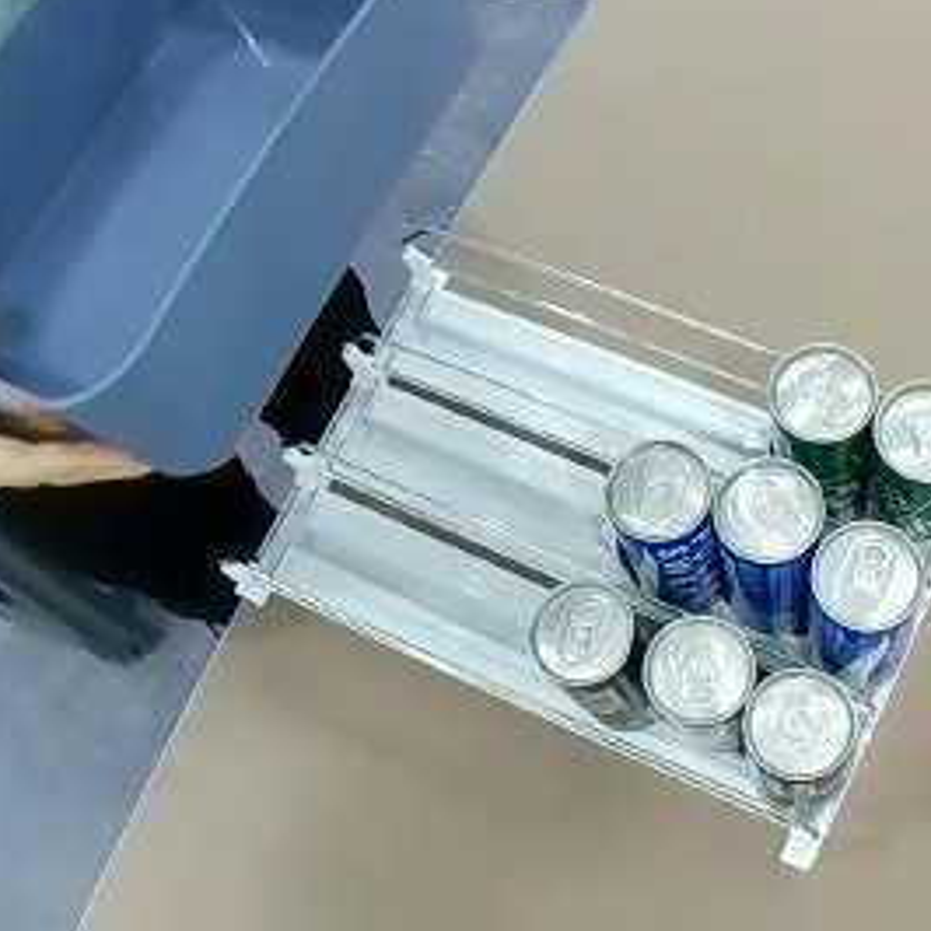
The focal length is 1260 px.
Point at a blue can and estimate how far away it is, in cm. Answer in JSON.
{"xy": [866, 582], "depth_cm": 55.6}
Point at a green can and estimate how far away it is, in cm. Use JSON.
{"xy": [929, 432], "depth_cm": 57.2}
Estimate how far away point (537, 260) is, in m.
0.789
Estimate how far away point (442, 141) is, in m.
1.922
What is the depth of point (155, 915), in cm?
71.3
